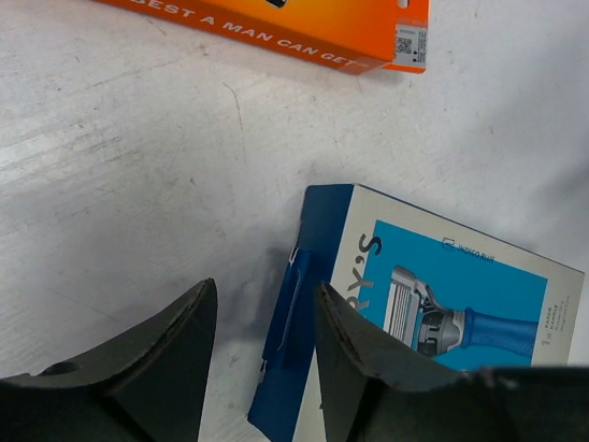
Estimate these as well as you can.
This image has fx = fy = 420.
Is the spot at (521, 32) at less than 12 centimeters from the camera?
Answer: no
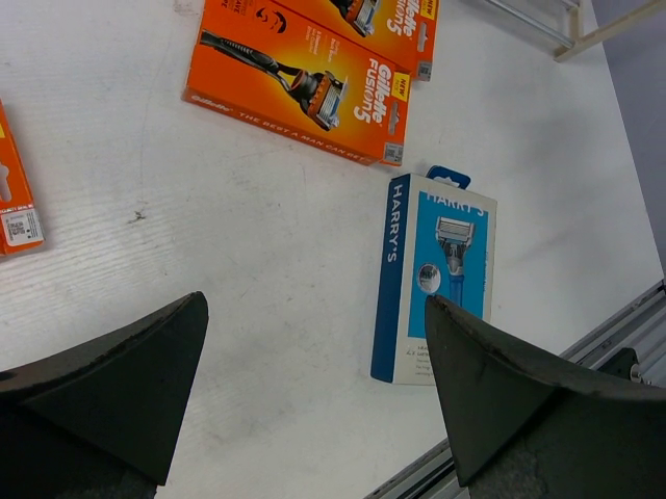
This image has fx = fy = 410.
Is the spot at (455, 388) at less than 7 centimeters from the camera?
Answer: no
